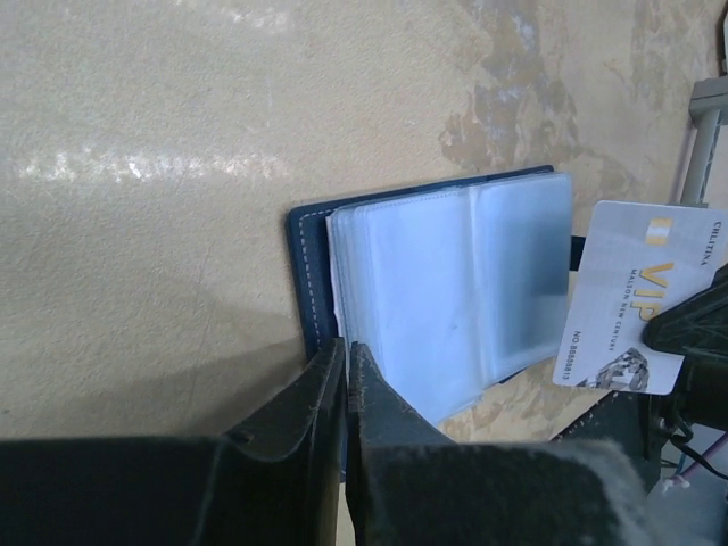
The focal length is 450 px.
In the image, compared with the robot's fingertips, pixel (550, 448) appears lower.
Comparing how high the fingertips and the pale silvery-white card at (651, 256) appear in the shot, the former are lower.
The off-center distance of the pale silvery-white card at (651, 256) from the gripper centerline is 12 centimeters to the right.
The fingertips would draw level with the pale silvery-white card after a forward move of 5 centimeters.
